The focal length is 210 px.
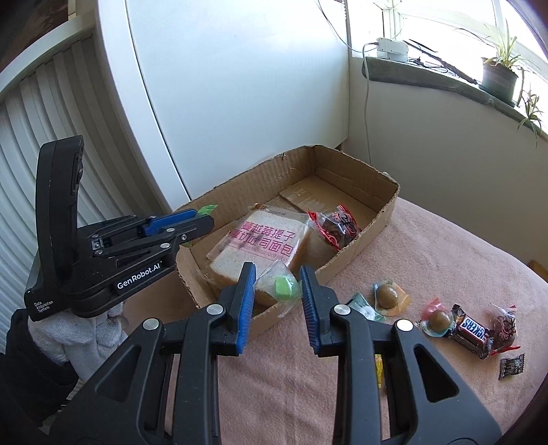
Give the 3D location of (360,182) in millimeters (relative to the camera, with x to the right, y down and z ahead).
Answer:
(124, -49, 287)

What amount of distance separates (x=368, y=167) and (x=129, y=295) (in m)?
0.292

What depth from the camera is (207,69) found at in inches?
10.08

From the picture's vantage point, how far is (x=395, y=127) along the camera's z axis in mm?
560

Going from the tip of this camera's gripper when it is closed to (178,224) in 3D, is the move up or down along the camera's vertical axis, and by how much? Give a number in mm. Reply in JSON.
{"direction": "up", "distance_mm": 30}

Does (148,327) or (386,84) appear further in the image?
(386,84)

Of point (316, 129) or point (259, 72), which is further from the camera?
point (316, 129)

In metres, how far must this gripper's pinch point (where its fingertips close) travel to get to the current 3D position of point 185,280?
0.100

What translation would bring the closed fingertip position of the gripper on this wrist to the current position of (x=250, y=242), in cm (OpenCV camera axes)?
(-2.7, -0.8, 9.1)

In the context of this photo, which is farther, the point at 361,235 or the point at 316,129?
the point at 316,129

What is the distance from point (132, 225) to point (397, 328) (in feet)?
0.678

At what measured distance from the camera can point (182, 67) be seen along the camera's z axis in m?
0.226

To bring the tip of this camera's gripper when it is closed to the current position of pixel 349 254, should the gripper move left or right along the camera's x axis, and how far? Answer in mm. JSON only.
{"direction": "right", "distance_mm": 74}

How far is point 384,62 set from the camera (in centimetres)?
45.0

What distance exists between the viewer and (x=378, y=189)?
0.261 meters

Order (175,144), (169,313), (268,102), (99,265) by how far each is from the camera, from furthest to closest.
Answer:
(268,102) → (175,144) → (169,313) → (99,265)

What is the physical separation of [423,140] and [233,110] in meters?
0.569

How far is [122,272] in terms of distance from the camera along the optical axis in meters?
0.093

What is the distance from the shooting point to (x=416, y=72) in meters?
0.402

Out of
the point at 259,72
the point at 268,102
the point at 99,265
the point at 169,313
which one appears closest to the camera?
the point at 99,265

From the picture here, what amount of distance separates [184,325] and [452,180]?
2.508 feet

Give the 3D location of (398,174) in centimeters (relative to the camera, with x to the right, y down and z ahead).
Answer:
(43.4, -14.8, 64.2)

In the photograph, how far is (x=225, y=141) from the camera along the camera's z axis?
0.351 meters

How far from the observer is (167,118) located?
252 millimetres

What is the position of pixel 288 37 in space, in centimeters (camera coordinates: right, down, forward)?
(2.9, -38.0, 32.9)

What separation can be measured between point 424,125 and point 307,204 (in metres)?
0.517

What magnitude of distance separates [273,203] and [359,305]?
195mm
